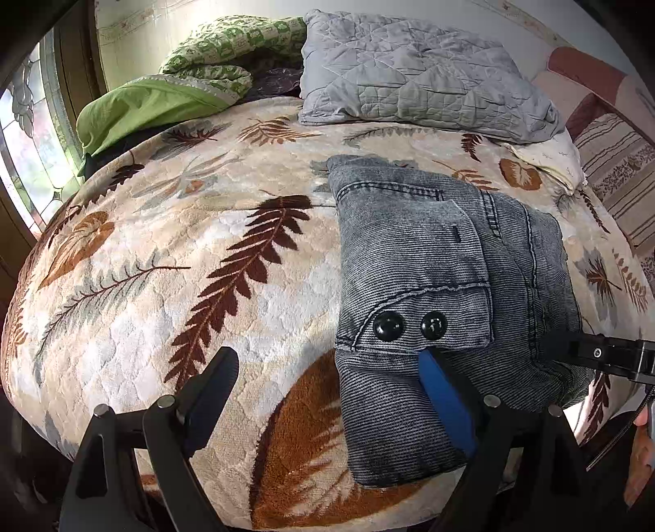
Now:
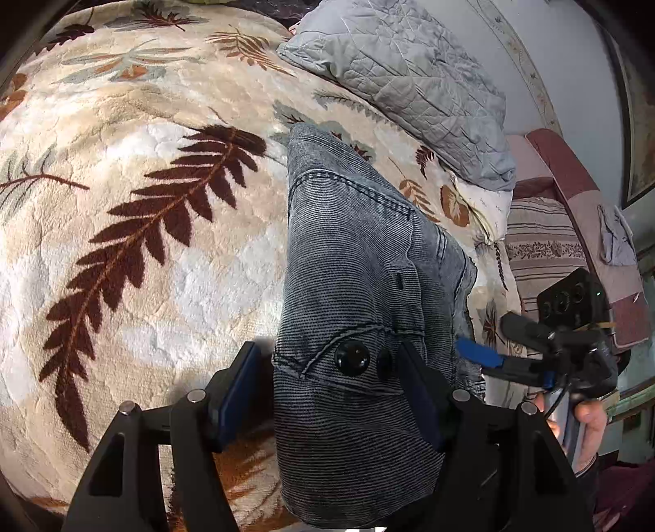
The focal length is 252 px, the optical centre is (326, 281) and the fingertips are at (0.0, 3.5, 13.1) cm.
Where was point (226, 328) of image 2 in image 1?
[301, 330]
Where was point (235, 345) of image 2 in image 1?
[308, 340]
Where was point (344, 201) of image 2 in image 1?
[365, 201]
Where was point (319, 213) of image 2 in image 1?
[349, 223]
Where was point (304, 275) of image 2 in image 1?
[347, 272]
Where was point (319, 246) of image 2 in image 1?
[354, 247]
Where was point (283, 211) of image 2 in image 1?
[337, 240]
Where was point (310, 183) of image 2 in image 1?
[340, 203]
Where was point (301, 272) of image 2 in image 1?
[345, 271]
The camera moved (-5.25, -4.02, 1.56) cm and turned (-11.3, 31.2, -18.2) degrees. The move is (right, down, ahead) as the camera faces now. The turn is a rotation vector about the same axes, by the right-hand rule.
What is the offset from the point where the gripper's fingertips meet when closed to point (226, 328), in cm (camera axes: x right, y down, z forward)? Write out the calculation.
In image 1: (301, 330)
Lens distortion: small
With the camera's turn undone = (301, 330) rotated by (11.3, -31.2, 18.2) degrees = (131, 247)
Parallax in x = 131 - 226 = -95 px
Pixels from centre = 131 - 326 = -195 px
Depth = (focal length · move right - pixels from centre · move ahead) / parallax = (252 · (-5.25) - (-195) · 1.56) / (-95) = (-1323 - (-304.2)) / (-95) = -1018.8 / (-95) = 10.7 cm
Right of the camera ≈ -4.6 cm
Down from the camera ≈ 2.1 cm
From the fingertips = (right, down, depth) - fingertips = (-4.6, 2.1, 10.7) - (0.0, 3.5, 13.1) = (-4.6, -1.4, -2.4) cm
Between the fingers? no
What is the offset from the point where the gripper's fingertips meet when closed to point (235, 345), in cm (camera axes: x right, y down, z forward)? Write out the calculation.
In image 1: (308, 340)
Lens distortion: small
With the camera's turn undone = (308, 340) rotated by (11.3, -31.2, 18.2) degrees = (138, 261)
Parallax in x = 138 - 235 = -97 px
Pixels from centre = 138 - 326 = -188 px
Depth = (focal length · move right - pixels from centre · move ahead) / parallax = (252 · (-5.25) - (-188) · 1.56) / (-97) = (-1323 - (-293.28)) / (-97) = -1029.72 / (-97) = 10.6 cm
Right of the camera ≈ -4.1 cm
Down from the camera ≈ 2.9 cm
From the fingertips = (right, down, depth) - fingertips = (-4.1, 2.9, 10.6) - (0.0, 3.5, 13.1) = (-4.1, -0.6, -2.5) cm
Between the fingers? maybe
